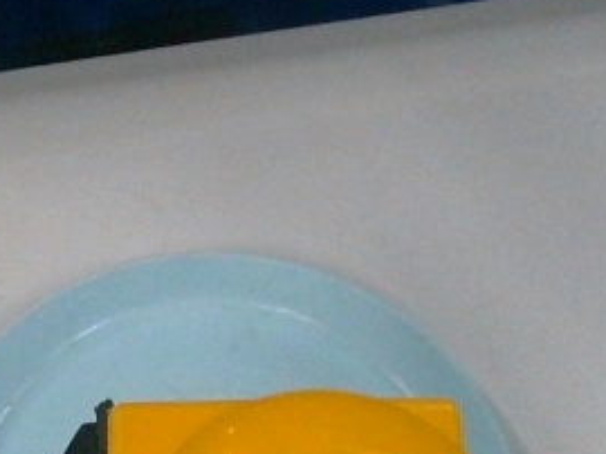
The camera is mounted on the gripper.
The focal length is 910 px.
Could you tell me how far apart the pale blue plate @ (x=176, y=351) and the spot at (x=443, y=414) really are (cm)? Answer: 23.6
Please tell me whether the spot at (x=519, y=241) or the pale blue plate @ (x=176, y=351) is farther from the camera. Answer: spot at (x=519, y=241)
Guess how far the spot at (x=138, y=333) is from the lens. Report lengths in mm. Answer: 318
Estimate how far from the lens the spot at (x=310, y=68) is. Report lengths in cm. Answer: 45.1
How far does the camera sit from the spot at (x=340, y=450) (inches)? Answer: 2.7
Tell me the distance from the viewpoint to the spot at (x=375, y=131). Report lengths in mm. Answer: 420
